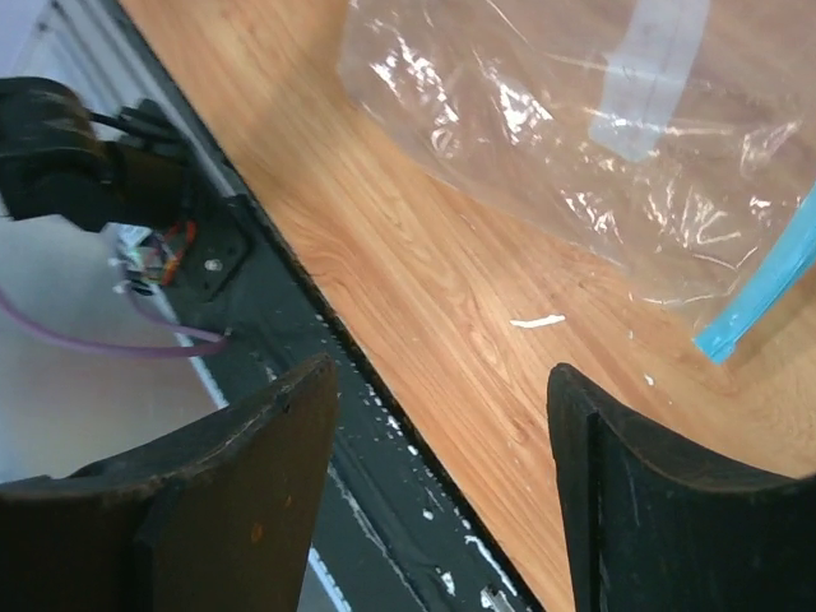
Suppose the image is cut down the middle and the two halves trade places. Would the part of the bag at pixel (590, 128) then sit in the right-hand half? -> no
Pushing the bag at pixel (590, 128) rightward: does that bring it nearer the image centre? -> no
